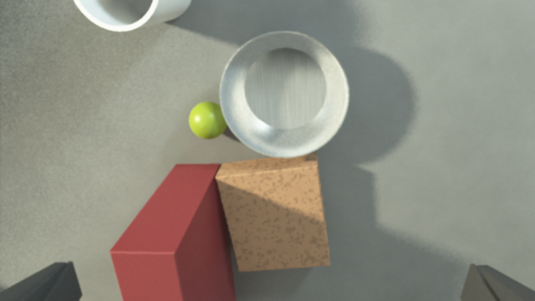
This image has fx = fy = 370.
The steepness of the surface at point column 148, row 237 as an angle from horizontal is 90°.
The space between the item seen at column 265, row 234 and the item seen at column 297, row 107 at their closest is 1.1 centimeters.
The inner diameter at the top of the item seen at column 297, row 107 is 8.7 centimeters.
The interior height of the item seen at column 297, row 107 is 2.4 centimeters.
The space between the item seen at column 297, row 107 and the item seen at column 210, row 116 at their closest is 0.6 centimeters.
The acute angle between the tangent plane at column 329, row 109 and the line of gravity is 37°.
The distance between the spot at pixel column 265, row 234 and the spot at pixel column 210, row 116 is 10.7 centimeters.
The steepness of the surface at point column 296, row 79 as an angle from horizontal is 0°.
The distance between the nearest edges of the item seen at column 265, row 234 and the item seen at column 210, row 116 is 2.8 centimeters.
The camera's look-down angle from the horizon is 66°.
